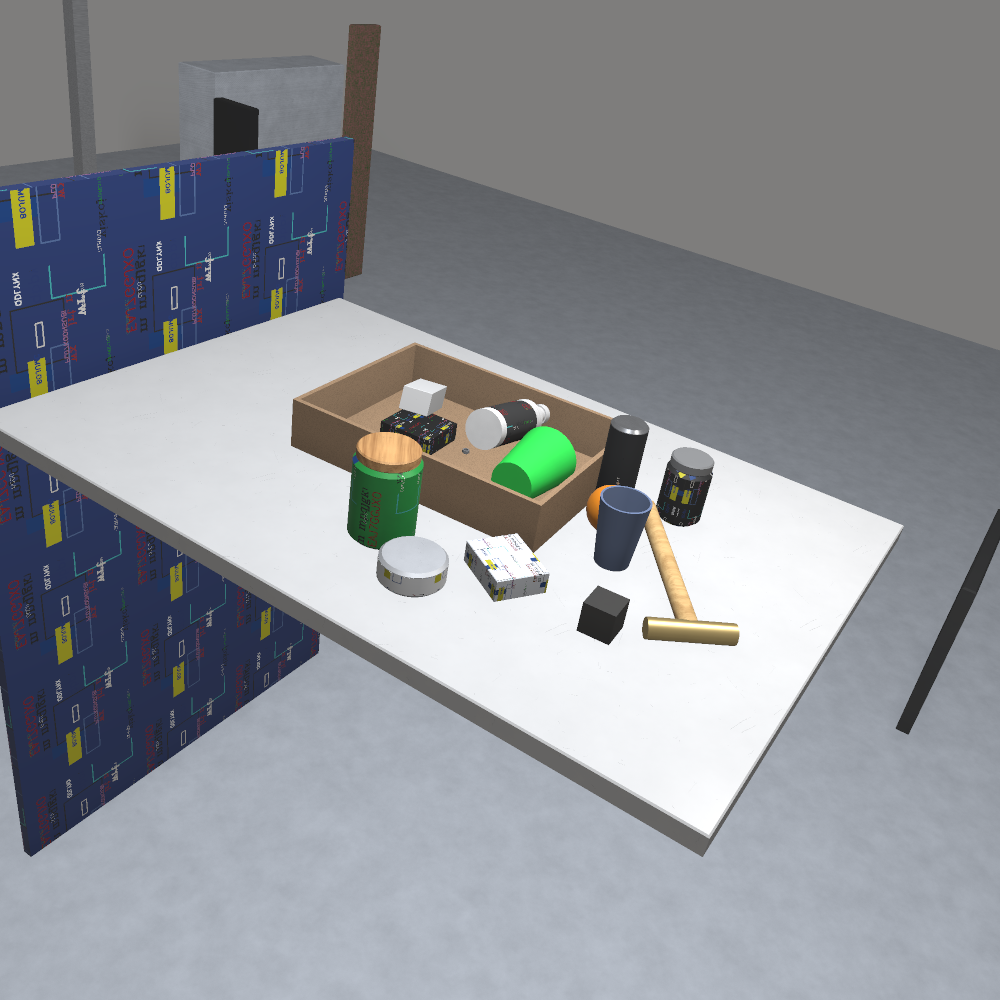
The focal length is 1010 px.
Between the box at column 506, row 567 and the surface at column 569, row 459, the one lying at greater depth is the surface at column 569, row 459.
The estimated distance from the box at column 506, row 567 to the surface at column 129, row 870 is 4 ft.
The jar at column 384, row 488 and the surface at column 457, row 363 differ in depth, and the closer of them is the jar at column 384, row 488.
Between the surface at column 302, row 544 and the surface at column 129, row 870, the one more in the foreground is the surface at column 302, row 544.
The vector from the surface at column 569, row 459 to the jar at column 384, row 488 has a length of 1 ft.
